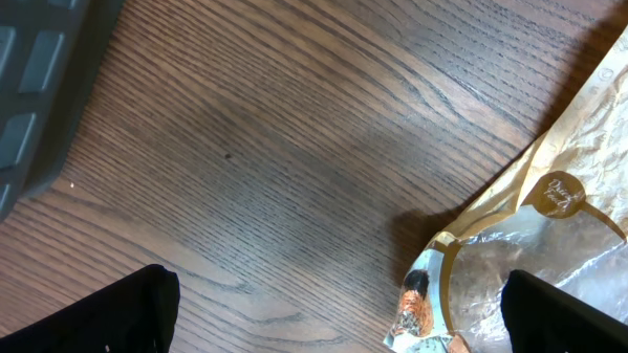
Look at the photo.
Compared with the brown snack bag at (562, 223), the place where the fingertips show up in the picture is lower.
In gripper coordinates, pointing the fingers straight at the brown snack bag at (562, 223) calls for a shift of 10.8 cm to the right and 2.3 cm down.
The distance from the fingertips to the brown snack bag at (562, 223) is 12.6 cm.
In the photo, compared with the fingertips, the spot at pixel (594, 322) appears lower.
